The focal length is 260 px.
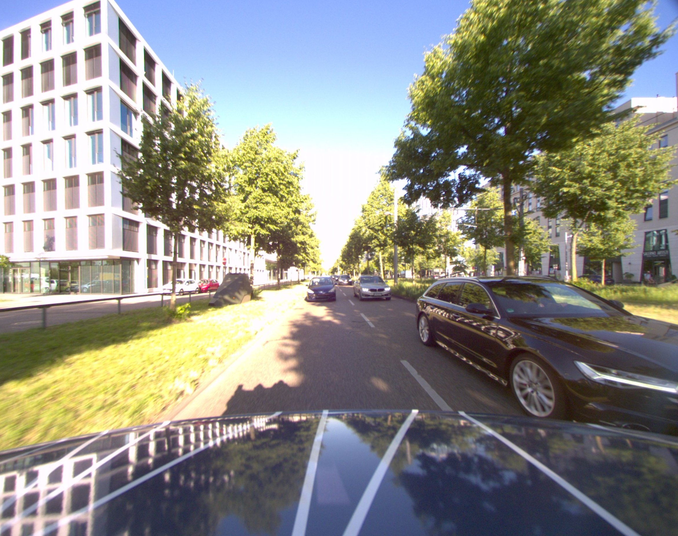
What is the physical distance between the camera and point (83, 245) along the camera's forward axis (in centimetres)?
2087

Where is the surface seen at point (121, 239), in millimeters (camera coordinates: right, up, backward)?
(-18580, 2378, -21803)

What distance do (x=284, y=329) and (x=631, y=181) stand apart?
22.0 m

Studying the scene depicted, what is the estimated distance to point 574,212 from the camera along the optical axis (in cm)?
1917

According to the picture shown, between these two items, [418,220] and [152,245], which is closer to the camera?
[418,220]

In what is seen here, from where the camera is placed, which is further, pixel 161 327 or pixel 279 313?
pixel 279 313

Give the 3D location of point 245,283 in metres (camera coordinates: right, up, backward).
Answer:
(-5.22, -0.88, -14.47)

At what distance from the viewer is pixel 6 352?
510 cm

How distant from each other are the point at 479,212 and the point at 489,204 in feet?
7.44

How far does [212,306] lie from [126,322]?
12.9ft

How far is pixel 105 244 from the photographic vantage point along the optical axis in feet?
66.4

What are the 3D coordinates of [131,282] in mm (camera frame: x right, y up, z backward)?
(-18728, -1359, -22856)

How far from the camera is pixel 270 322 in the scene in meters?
8.60

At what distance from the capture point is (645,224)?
122ft

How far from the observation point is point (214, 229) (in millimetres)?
9762

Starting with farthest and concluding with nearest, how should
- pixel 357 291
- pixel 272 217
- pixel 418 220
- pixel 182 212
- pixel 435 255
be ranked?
1. pixel 435 255
2. pixel 418 220
3. pixel 357 291
4. pixel 272 217
5. pixel 182 212

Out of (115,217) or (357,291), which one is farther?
(115,217)

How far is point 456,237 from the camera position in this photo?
128ft

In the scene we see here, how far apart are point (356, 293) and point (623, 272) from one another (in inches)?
1773

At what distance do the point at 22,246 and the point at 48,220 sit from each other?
3.97m

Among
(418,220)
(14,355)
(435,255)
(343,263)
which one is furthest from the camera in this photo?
(343,263)

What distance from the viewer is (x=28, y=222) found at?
22.7 m

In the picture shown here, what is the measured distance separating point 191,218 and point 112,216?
18.9 metres
